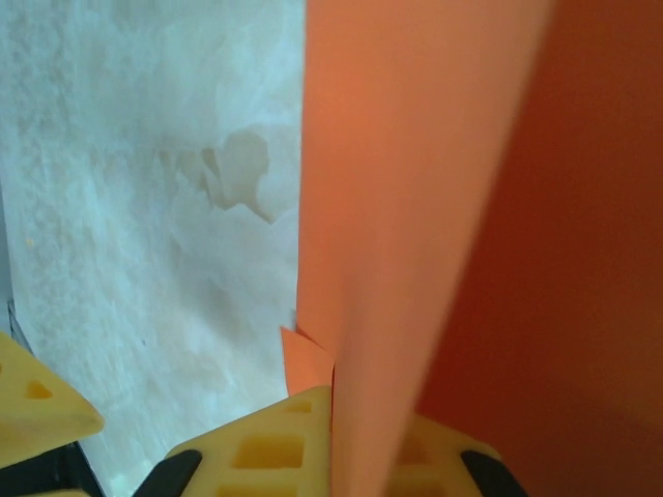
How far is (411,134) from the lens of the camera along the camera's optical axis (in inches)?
3.41

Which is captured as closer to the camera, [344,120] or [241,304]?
[344,120]

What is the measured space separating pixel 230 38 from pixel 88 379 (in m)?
0.29

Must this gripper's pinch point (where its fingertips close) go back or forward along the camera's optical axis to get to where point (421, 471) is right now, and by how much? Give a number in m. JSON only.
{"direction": "back", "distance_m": 0.035}

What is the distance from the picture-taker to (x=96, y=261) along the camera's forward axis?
252mm

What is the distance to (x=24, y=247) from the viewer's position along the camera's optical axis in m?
0.43

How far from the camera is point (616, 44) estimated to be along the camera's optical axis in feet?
0.20

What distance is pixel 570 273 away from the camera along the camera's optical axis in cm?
6.9

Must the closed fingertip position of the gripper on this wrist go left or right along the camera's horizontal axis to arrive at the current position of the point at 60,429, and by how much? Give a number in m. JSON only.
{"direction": "left", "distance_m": 0.068}

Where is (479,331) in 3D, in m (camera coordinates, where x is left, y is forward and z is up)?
(-0.030, 0.082, -0.016)

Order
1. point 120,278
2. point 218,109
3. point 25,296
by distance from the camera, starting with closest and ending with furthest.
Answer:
point 218,109 → point 120,278 → point 25,296

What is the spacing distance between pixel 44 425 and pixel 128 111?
0.14 m

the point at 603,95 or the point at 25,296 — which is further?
the point at 25,296

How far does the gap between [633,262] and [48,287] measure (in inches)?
16.90

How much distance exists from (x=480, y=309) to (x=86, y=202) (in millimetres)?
251

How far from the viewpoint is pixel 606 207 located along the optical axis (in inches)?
2.54

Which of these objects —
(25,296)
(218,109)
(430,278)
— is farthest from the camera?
(25,296)

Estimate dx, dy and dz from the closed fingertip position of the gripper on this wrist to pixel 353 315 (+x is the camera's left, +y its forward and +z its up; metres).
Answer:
(-0.005, 0.012, 0.019)

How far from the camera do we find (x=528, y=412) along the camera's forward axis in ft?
0.25

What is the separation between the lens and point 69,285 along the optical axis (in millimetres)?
309

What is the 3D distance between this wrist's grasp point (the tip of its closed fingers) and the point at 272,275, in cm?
4.7

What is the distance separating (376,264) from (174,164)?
105mm

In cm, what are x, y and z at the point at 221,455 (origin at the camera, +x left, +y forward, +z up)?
(1.7, 6.2, -3.1)

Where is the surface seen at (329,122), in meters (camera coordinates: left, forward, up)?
(0.000, 0.102, 0.032)

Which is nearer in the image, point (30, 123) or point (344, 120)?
point (344, 120)

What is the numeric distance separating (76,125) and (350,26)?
22.3 centimetres

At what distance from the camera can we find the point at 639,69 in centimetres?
5.9
